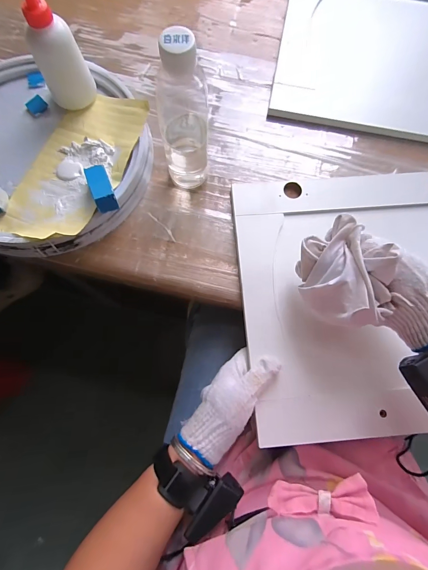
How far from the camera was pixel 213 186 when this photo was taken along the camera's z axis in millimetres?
431

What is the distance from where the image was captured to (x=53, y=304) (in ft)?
3.59

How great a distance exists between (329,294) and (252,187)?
0.639ft

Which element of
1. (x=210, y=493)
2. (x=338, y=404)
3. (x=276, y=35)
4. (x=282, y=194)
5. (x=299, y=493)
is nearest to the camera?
(x=299, y=493)

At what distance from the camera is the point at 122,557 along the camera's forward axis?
27.7cm

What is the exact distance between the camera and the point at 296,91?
469 millimetres

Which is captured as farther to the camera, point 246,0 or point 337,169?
point 246,0

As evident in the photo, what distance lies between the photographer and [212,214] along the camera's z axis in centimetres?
41.8

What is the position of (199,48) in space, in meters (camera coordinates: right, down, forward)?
(-0.024, -0.388, 0.482)

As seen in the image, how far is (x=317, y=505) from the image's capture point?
0.27 metres

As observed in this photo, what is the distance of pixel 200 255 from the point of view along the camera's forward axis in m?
0.40

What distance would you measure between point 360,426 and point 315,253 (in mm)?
209

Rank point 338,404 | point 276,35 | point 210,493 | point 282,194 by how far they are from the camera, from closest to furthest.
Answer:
point 210,493 → point 338,404 → point 282,194 → point 276,35

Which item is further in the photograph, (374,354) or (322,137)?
(322,137)

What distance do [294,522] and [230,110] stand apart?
51.3 cm

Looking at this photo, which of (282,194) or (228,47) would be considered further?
(228,47)

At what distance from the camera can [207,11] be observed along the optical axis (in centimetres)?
50.7

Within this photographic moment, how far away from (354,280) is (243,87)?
0.37 meters

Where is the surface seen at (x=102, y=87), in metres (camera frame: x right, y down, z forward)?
(-0.164, -0.291, 0.432)

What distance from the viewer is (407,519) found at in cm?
35.4

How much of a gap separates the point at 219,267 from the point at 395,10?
0.57 metres

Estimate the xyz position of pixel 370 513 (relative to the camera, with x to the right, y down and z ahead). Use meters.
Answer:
(0.135, 0.198, 0.254)

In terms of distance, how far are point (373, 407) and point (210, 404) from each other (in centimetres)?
19.3
